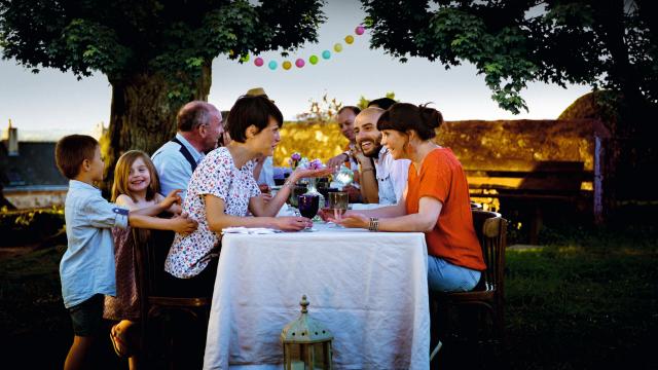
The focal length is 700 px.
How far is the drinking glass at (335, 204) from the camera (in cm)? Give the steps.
Opposite edges: (335, 191), (335, 221)
Physical size ≈ 14.6 cm
Apparent size = 221 − 191 = 30 px
Distance from the camera = focal length × physical size / apparent size = 700 × 14.6 / 30 = 340.7 cm
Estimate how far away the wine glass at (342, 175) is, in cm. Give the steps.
Opposite edges: (342, 164), (342, 189)
Physical size ≈ 19.3 cm
Apparent size = 189 − 164 = 25 px
Distance from the camera = focal length × physical size / apparent size = 700 × 19.3 / 25 = 540.4 cm
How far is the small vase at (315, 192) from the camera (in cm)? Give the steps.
Opposite edges: (307, 178), (320, 208)
Physical size ≈ 19.7 cm
Apparent size = √((320 − 307)² + (208 − 178)²) = 33 px
Distance from the camera = focal length × physical size / apparent size = 700 × 19.7 / 33 = 417.9 cm
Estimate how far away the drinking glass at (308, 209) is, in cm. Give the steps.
Opposite edges: (309, 193), (309, 222)
Physical size ≈ 14.1 cm
Apparent size = 222 − 193 = 29 px
Distance from the camera = focal length × physical size / apparent size = 700 × 14.1 / 29 = 340.3 cm
